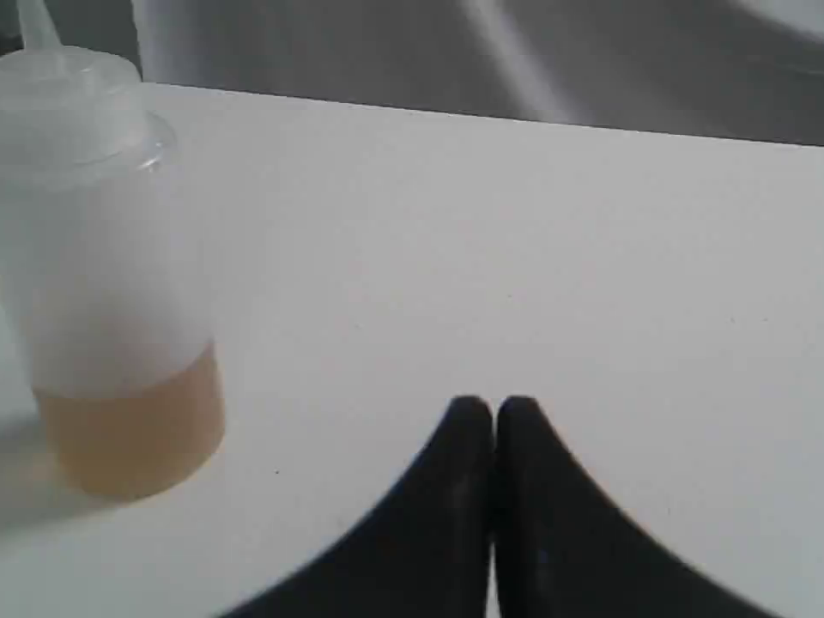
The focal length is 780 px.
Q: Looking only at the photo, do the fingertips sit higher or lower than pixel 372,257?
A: The fingertips are lower in the photo.
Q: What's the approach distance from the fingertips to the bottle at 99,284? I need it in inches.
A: 5.9 in from the fingertips.
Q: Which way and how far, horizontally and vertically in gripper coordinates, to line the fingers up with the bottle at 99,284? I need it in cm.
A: You'd move 13.5 cm to the left and 2.9 cm down.
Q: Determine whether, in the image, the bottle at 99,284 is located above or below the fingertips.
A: In the image, the bottle at 99,284 is above the fingertips.
